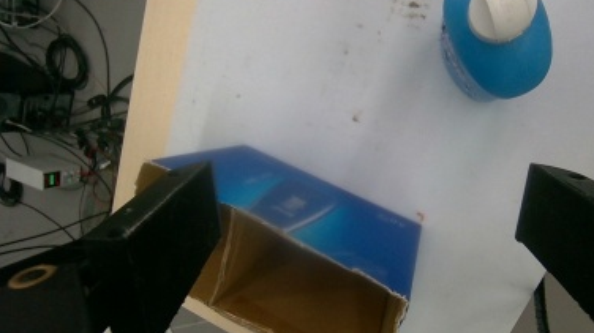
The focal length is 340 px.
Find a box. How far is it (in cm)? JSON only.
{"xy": [307, 278], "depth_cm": 38.0}
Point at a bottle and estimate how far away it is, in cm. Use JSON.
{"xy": [496, 35], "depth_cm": 17.9}
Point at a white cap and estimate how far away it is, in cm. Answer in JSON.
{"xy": [504, 0], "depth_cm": 16.8}
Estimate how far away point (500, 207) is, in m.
0.37
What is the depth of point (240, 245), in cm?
30.7
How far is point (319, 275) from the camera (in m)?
0.39
